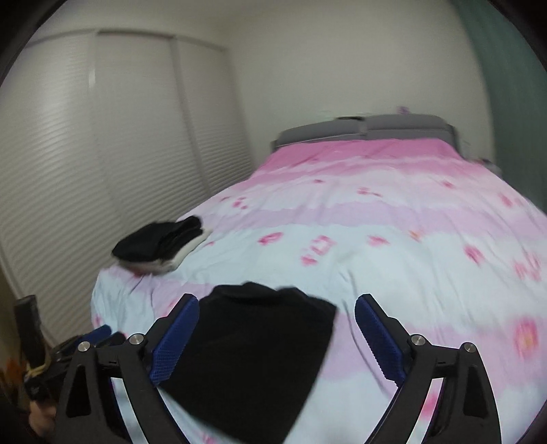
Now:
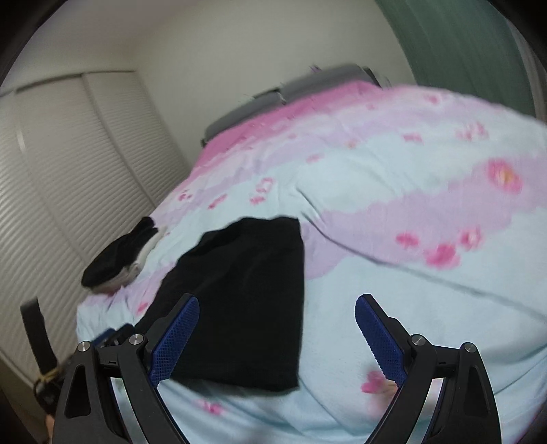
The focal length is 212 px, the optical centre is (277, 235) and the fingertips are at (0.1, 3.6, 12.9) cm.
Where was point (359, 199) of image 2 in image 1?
[398, 312]
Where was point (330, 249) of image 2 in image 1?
[352, 355]
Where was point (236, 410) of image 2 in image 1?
out of view
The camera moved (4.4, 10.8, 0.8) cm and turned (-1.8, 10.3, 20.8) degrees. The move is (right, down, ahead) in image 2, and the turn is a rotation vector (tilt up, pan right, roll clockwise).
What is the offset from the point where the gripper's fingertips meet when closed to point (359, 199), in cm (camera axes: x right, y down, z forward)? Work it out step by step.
In image 1: (398, 312)
Lens distortion: too large to triangulate
Depth ≈ 32.2 cm
Right of the camera ≈ 13.3 cm
Down from the camera ≈ -5.8 cm
From the fingertips = (right, down, depth) - fingertips = (13.3, -5.8, 32.2) - (0.1, 3.6, 12.9) = (13.2, -9.4, 19.3) cm
Would the fingertips close on that exact spot? no
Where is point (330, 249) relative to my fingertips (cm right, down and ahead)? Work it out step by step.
In image 1: (352, 355)
Lens distortion: too large to triangulate
Depth ≈ 28.2 cm
Right of the camera ≈ 7.2 cm
Down from the camera ≈ 1.9 cm
From the fingertips = (right, down, depth) - fingertips = (7.2, 1.9, 28.2) - (0.1, 3.6, 12.9) = (7.1, -1.7, 15.3) cm
Would the fingertips close on that exact spot? no
